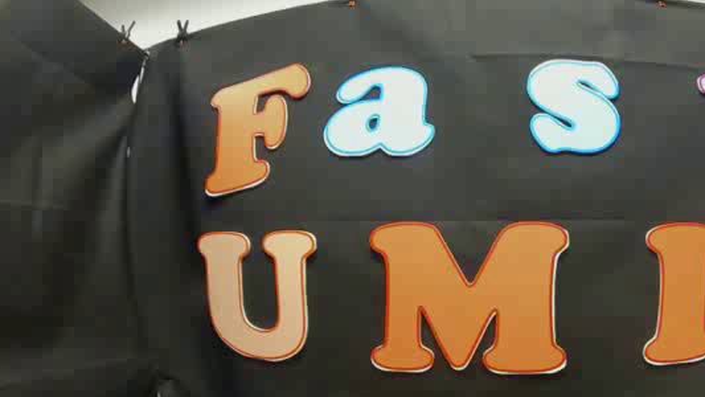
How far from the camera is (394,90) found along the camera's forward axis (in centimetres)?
92.7

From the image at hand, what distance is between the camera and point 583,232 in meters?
0.693

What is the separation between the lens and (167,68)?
1.202 m

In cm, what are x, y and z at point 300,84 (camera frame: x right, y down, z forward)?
(-14.1, -32.6, 103.1)

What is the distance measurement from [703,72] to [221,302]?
130.2 cm

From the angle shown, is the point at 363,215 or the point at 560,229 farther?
the point at 363,215

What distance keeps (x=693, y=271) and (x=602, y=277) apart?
202 millimetres

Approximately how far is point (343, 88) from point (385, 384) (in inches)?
29.31

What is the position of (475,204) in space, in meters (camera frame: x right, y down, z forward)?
(0.233, 0.011, 0.780)

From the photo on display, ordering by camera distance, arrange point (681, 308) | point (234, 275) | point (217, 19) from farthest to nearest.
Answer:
1. point (217, 19)
2. point (234, 275)
3. point (681, 308)

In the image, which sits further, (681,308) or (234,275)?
(234,275)

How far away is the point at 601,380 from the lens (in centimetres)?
61.0

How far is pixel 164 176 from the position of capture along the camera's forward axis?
109.2 centimetres

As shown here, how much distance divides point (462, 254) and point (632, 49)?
0.685m

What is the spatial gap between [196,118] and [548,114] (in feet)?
2.957

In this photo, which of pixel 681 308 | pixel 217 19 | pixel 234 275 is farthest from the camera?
pixel 217 19

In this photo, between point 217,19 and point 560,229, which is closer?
point 560,229

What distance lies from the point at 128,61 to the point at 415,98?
92.2 cm

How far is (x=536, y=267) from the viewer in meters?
0.699

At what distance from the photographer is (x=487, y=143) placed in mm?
811

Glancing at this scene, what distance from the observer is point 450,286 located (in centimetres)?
74.3

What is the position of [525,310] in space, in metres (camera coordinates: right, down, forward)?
(0.307, 0.228, 0.685)

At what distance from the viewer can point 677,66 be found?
0.723 metres
